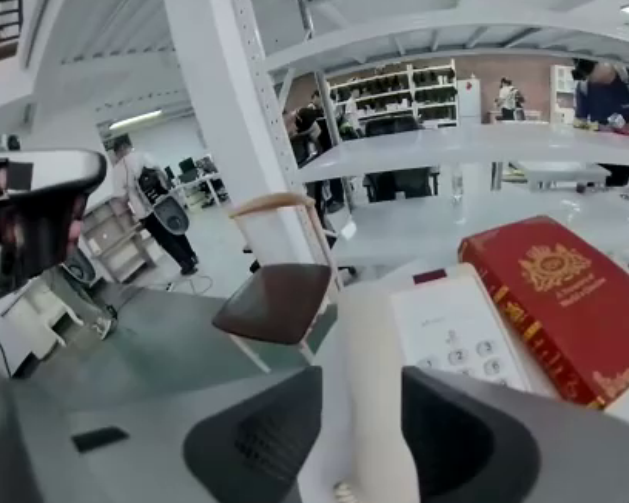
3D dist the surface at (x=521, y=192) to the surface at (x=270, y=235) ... 1.410 m
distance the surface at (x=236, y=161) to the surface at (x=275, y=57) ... 0.388 m
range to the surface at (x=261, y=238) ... 0.970 m
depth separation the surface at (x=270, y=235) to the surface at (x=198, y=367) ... 0.346 m
